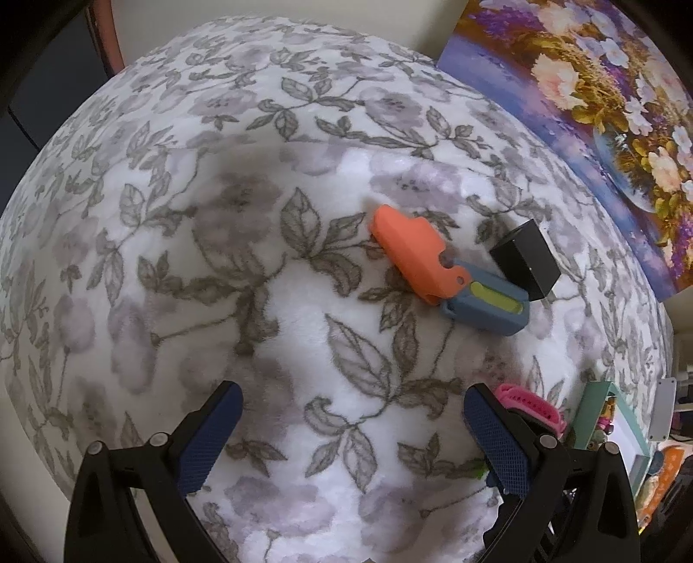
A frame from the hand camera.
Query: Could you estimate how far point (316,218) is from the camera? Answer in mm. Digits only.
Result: 166
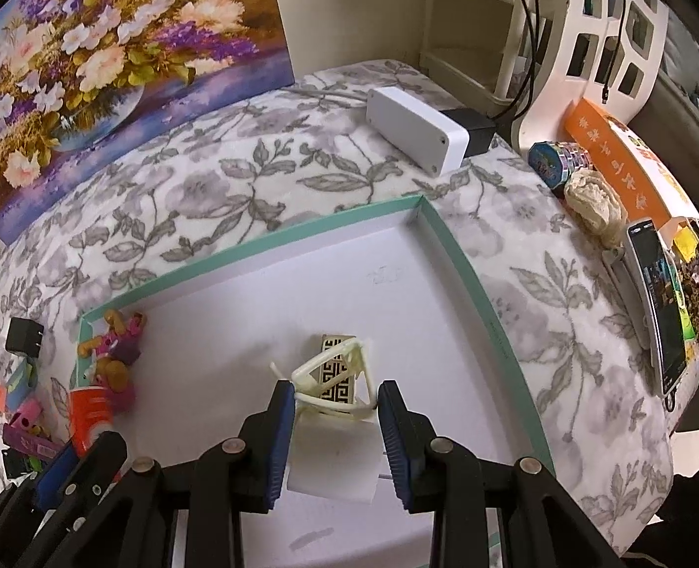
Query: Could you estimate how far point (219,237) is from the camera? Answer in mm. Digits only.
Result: 237
